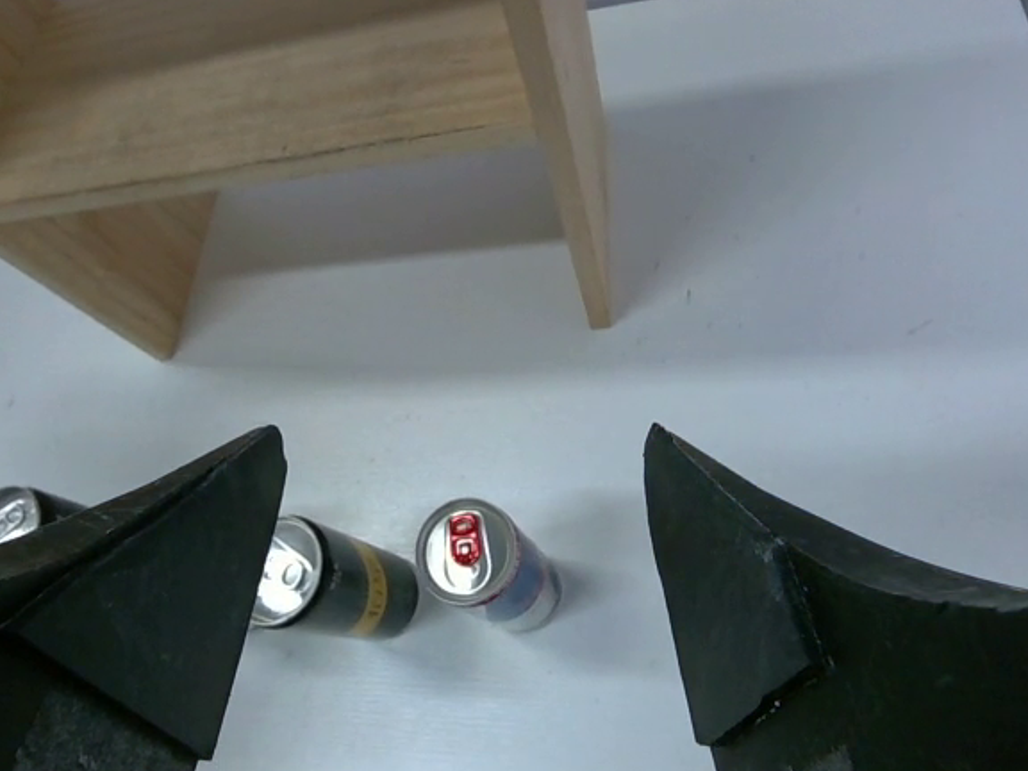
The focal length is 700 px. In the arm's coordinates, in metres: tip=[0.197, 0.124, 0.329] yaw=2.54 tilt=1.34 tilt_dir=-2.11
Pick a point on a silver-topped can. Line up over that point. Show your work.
Silver-topped can: at (477, 561)
Going straight down, the gripper lands at: (626, 617)
Offset right in the image ≈ -0.055 m
Offset up in the image ≈ 0.013 m
Image right, in the arm's axes = (cos(yaw), sin(yaw)) = (cos(2.54), sin(2.54)) = (-0.824, 0.566)
Image up, in the arm's axes = (-sin(yaw), cos(yaw)) = (-0.566, -0.824)
Move = offset right × image right + offset up × image up = -0.055 × (-0.824, 0.566) + 0.013 × (-0.566, -0.824) = (0.038, -0.042) m
New position = tip + move = (0.197, 0.124) + (0.038, -0.042) = (0.235, 0.082) m
Distance to move = √(0.038² + (-0.042)²) = 0.057 m
Lined up before moving (within 0.02 m)? 0.057 ≥ 0.02, so no
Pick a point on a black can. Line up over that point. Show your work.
Black can: at (325, 580)
Going straight down, the gripper lands at: (626, 617)
Offset right in the image ≈ -0.130 m
Offset up in the image ≈ 0.005 m
Image right, in the arm's axes = (cos(yaw), sin(yaw)) = (cos(2.54), sin(2.54)) = (-0.824, 0.566)
Image up, in the arm's axes = (-sin(yaw), cos(yaw)) = (-0.566, -0.824)
Move = offset right × image right + offset up × image up = -0.130 × (-0.824, 0.566) + 0.005 × (-0.566, -0.824) = (0.104, -0.078) m
New position = tip + move = (0.197, 0.124) + (0.104, -0.078) = (0.301, 0.046) m
Distance to move = √(0.104² + (-0.078)²) = 0.130 m
Lined up before moving (within 0.02 m)? 0.130 ≥ 0.02, so no
